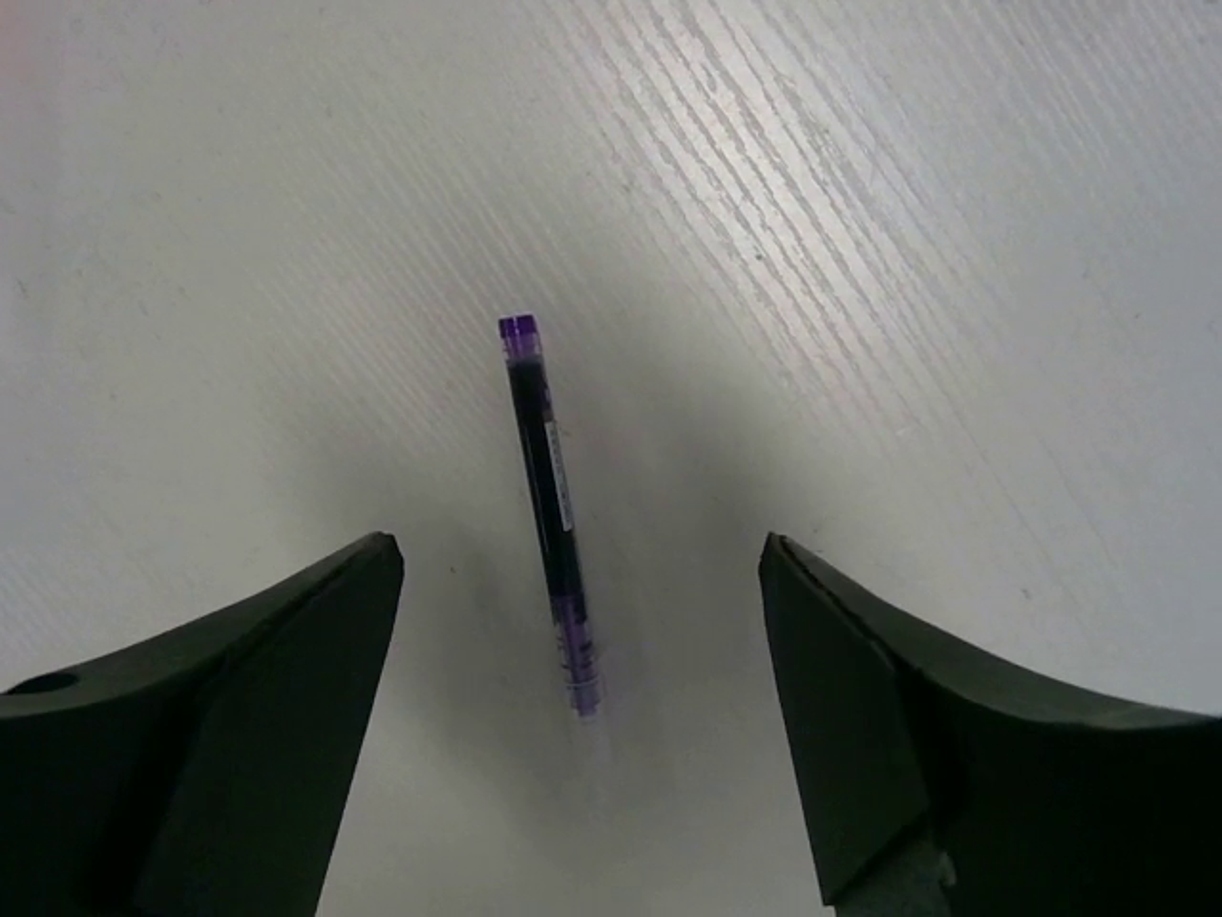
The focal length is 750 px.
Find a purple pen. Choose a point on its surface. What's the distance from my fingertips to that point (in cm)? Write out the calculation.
Where the fingertips would meet: at (579, 553), depth ≈ 14.9 cm
Purple pen: at (520, 333), depth ≈ 19.4 cm
Forward = object depth - fingertip depth = 19.4 - 14.9 = 4.5 cm
Right of the fingertips ≈ -1.7 cm
Down from the fingertips ≈ -5.2 cm
Straight-line distance = √(forward² + right² + down²) = √(4.5² + (-1.7)² + (-5.2)²) = 7.1 cm
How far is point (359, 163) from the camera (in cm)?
19.3
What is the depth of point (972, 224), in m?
0.18
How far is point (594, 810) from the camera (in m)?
0.23
